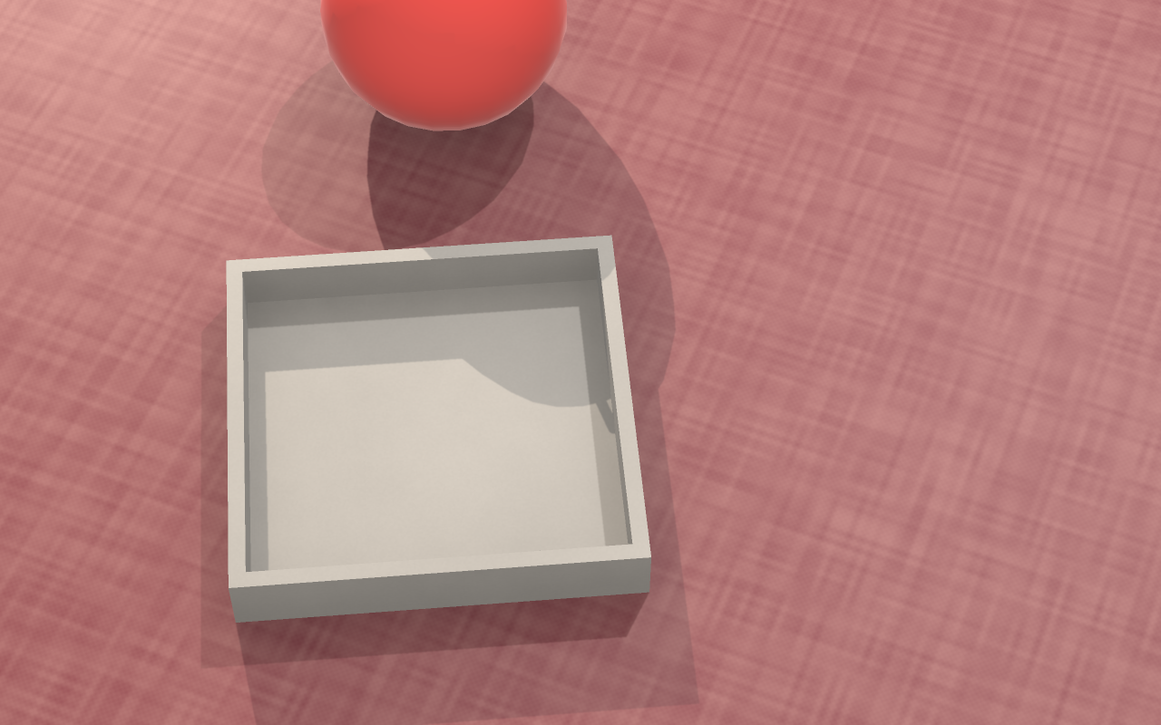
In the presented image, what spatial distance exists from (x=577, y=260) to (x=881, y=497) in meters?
0.103

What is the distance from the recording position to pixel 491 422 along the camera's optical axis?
2.120 feet

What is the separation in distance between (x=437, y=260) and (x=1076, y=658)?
0.637 ft

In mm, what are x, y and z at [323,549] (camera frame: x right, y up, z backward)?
(-64, -47, -623)

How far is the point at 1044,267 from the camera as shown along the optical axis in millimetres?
681

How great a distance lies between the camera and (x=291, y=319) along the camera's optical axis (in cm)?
66.6

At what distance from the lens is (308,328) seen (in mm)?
664

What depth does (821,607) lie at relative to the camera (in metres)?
0.618

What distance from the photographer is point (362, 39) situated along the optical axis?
66.9 cm

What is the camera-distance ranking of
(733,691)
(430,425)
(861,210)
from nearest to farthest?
(733,691), (430,425), (861,210)

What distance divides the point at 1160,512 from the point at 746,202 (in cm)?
14.3

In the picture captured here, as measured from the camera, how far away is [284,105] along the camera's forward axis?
71.5 cm

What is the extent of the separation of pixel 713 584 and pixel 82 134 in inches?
8.98

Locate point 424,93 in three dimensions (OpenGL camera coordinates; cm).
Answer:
(-4.2, 7.2, -67.2)

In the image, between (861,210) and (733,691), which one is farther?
(861,210)

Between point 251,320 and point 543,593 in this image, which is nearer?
point 543,593

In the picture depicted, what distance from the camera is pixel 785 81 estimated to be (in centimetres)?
72.1

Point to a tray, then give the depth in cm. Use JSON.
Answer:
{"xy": [430, 430], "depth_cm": 64.5}
